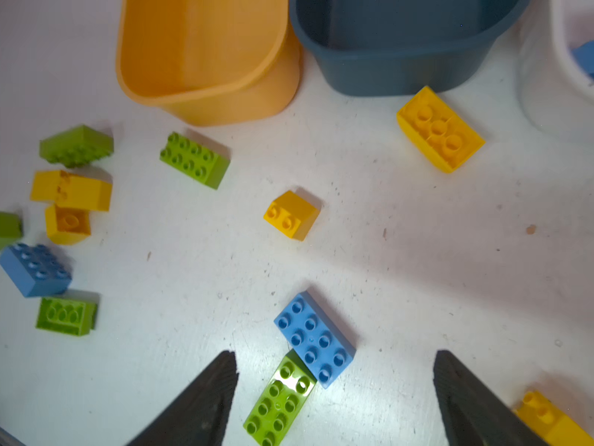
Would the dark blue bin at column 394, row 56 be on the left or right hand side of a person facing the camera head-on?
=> left
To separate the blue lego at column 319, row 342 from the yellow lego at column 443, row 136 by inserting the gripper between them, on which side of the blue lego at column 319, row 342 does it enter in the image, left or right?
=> right
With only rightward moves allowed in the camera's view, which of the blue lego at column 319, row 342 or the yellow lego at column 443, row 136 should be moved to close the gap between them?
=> the blue lego
